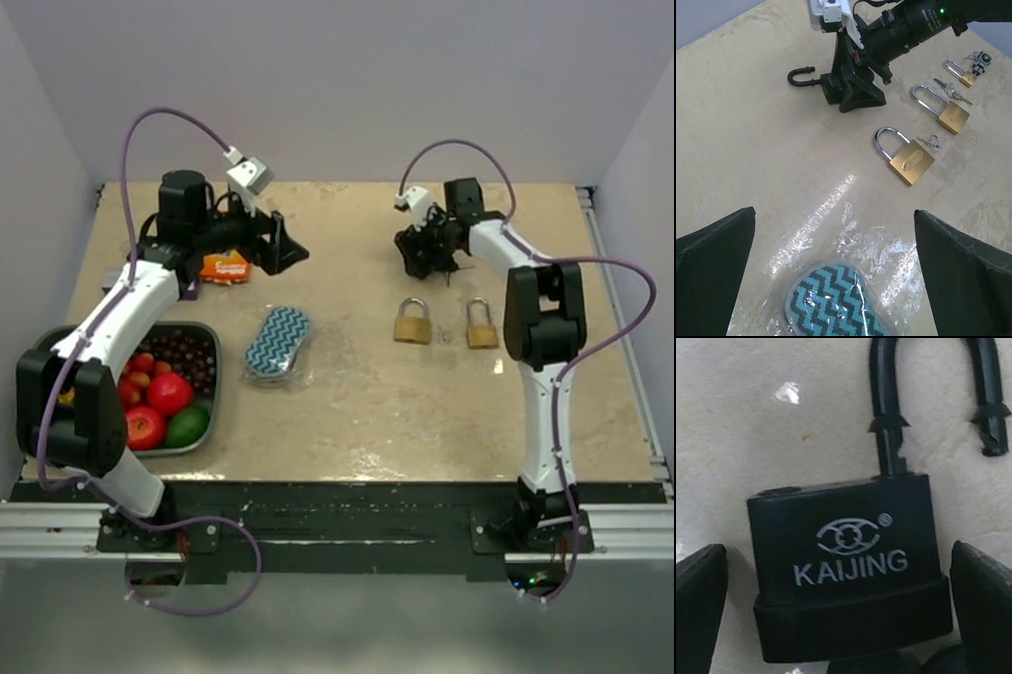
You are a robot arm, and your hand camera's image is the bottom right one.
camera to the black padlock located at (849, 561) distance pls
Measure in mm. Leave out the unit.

132

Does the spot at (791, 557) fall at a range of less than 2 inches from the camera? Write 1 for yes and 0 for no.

0

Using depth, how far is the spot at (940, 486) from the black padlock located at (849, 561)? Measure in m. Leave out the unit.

0.043

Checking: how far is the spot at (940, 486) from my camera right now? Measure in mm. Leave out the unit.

153

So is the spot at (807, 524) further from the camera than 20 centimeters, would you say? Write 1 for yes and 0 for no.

0

